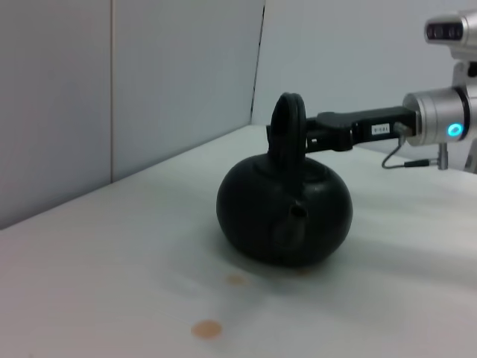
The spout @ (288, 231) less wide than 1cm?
no
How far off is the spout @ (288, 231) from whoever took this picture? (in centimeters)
Close to 36cm.
